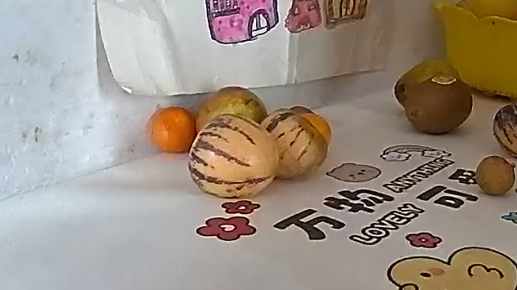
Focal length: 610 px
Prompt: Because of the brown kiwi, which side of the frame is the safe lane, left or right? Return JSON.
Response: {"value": "left"}

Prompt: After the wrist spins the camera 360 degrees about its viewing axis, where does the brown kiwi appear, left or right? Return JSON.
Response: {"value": "right"}

